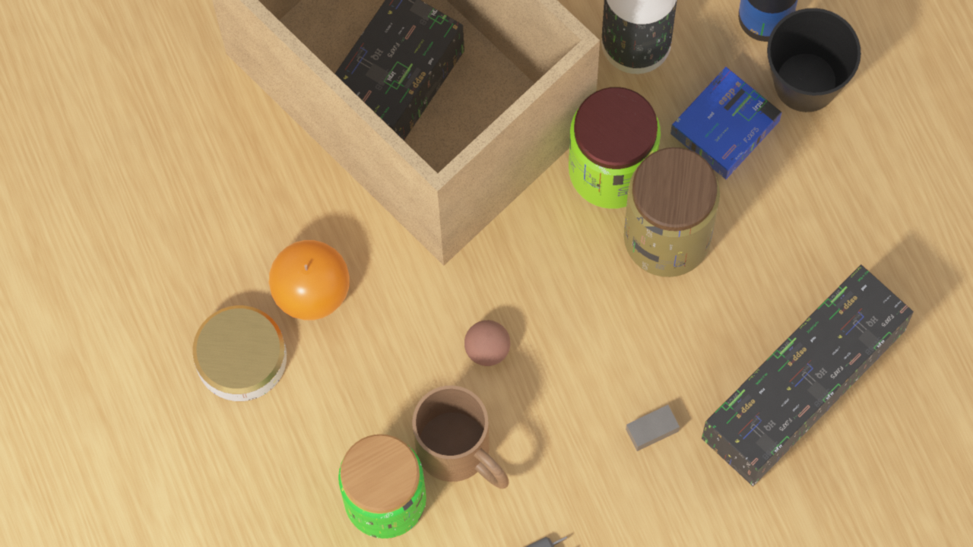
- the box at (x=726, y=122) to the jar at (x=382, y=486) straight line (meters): 0.49
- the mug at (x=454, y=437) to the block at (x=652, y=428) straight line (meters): 0.18
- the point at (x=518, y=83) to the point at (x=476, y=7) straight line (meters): 0.09
